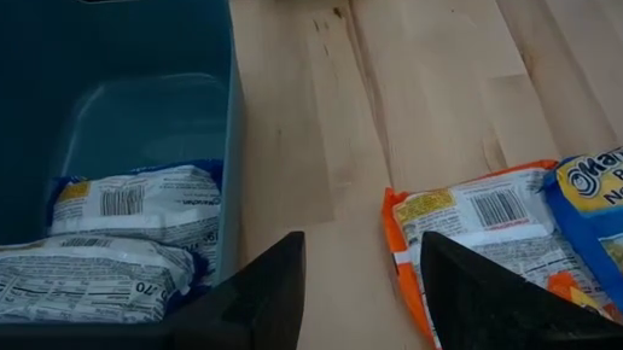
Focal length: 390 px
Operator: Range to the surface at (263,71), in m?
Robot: Roughly 0.354 meters.
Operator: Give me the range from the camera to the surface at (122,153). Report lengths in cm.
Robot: Roughly 32.8 centimeters.
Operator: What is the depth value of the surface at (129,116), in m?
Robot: Roughly 0.343 meters.
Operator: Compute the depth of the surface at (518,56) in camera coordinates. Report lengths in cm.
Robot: Roughly 33.4 centimeters.
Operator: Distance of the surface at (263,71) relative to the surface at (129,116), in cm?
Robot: Roughly 12.1 centimeters.
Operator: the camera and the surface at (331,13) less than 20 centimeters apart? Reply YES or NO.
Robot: NO.
